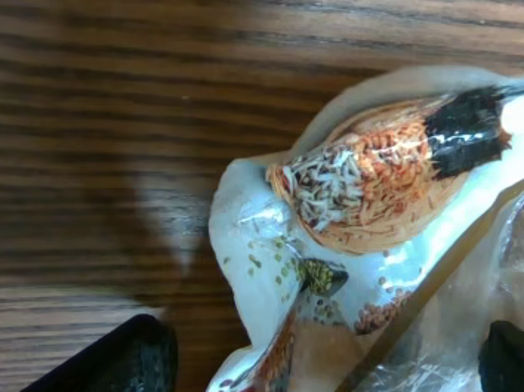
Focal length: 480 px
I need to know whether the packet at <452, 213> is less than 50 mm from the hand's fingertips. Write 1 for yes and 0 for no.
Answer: 1
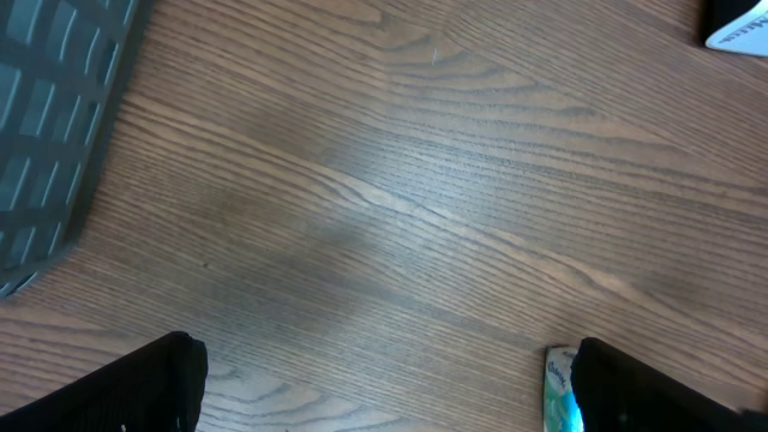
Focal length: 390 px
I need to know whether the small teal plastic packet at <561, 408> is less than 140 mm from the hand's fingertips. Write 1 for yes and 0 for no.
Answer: 0
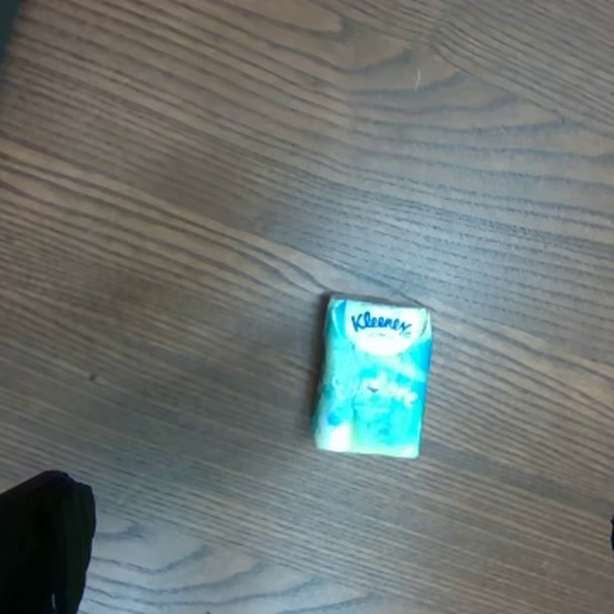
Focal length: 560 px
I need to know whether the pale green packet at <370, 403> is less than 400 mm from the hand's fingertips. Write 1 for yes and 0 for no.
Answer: 1
